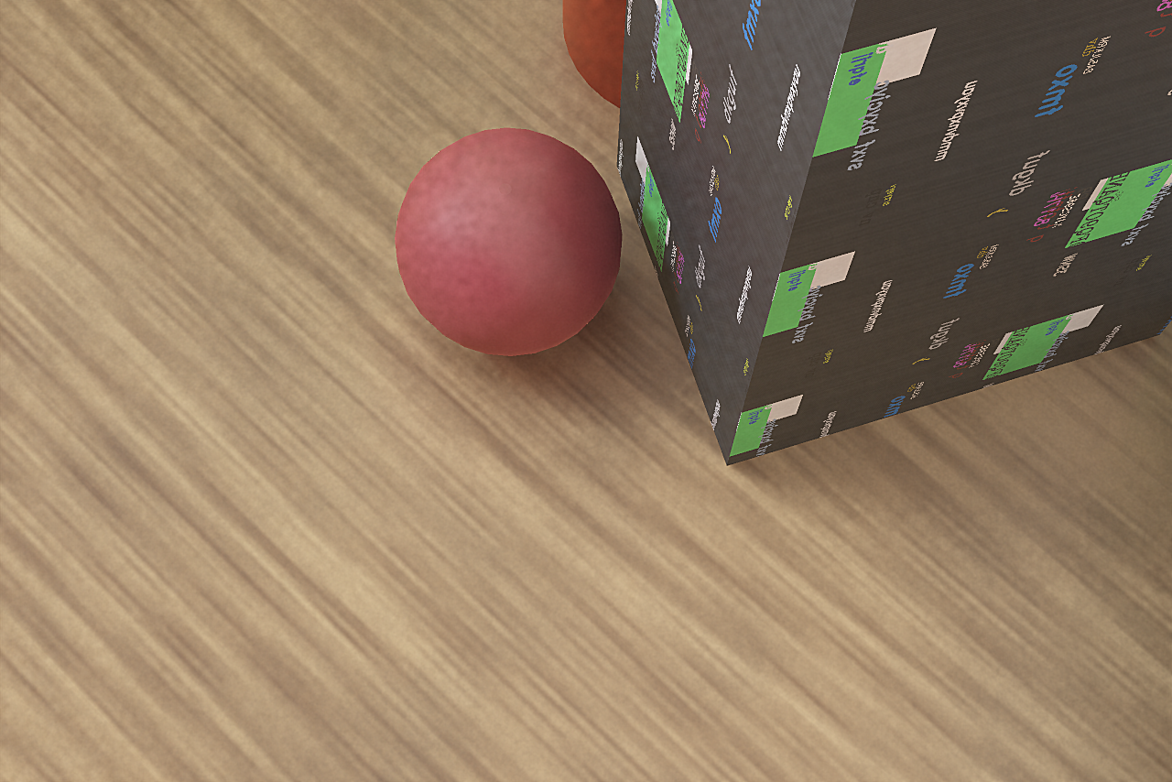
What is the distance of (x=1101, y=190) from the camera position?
0.784ft

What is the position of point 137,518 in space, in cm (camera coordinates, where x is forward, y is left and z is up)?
(30.2, 7.9, -2.3)

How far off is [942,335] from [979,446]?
40mm

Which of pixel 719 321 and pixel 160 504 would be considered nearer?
pixel 719 321

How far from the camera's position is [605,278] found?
293 mm

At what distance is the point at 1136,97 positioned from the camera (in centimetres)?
21.4

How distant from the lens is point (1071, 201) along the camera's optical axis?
9.44 inches

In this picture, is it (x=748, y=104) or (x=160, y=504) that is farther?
(x=160, y=504)

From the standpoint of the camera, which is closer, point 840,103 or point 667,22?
point 840,103

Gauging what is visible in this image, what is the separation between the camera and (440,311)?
290 millimetres

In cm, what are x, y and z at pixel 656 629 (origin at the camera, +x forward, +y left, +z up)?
(29.6, -1.2, -4.1)

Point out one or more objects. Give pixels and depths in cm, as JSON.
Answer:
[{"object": "ball", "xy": [508, 242], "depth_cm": 28.0}]

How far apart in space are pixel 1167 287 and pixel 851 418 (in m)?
0.06

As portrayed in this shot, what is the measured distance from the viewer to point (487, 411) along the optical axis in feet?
1.02

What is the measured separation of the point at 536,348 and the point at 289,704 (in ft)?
0.24

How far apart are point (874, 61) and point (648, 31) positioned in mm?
88

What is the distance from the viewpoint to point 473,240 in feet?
0.92

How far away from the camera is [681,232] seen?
0.937ft
